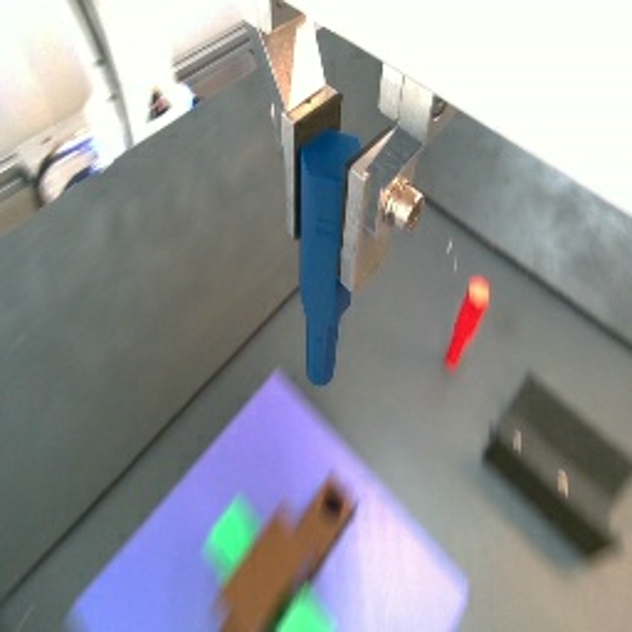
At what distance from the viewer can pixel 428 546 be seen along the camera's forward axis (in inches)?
12.99

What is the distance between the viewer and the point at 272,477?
0.357 meters

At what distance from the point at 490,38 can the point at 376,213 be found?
53mm

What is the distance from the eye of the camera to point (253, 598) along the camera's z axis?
240 mm

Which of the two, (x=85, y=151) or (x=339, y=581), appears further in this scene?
(x=85, y=151)

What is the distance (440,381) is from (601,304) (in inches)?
9.35

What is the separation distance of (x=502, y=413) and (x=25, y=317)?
50.6 cm

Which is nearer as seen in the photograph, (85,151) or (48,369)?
(48,369)

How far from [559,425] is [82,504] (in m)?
0.504

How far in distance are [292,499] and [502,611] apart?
8.31 inches

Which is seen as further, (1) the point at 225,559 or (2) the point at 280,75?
(1) the point at 225,559

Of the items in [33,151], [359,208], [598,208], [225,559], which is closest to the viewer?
[359,208]

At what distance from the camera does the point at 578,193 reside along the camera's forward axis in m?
0.511

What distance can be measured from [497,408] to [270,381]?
0.878 feet

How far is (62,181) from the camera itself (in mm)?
580

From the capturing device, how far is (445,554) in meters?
0.377

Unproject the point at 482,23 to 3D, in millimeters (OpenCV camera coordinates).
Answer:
(29, -37, 63)

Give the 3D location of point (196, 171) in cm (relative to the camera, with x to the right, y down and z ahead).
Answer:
(-13.0, -12.7, 44.5)

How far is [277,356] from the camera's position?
48.2 centimetres

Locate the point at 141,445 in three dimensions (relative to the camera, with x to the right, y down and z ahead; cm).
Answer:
(-18.0, 10.3, 41.6)

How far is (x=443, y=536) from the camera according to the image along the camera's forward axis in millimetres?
385

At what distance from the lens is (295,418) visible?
0.385m

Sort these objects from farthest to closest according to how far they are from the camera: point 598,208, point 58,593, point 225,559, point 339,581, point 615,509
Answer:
1. point 598,208
2. point 615,509
3. point 58,593
4. point 339,581
5. point 225,559
